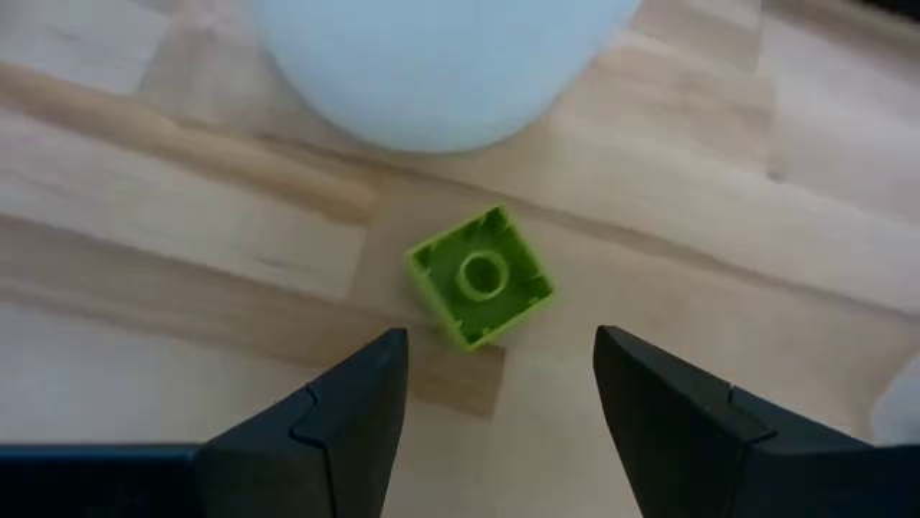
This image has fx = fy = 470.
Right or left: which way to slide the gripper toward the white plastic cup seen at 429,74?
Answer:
Left.
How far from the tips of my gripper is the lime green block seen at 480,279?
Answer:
Roughly 3.1 cm.
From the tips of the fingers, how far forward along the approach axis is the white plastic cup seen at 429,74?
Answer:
Roughly 2.1 cm.
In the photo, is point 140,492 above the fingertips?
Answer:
No.
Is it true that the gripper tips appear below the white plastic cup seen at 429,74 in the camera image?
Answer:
Yes.
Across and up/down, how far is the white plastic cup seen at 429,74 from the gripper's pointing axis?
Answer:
1.8 cm left, 6.0 cm up.
